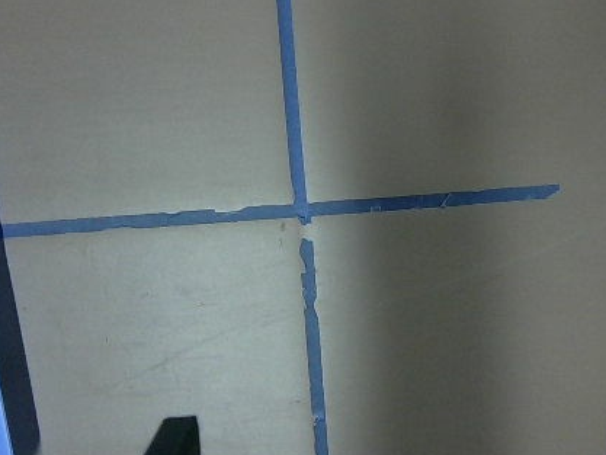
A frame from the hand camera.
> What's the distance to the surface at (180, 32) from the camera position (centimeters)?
46.8 cm.
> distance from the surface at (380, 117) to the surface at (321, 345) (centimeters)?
17.3 cm.
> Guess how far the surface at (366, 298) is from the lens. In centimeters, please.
49.7 cm.
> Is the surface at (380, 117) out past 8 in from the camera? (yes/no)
Yes.
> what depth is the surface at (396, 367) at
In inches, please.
19.9 in.
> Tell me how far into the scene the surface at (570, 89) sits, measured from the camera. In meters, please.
0.459 m.
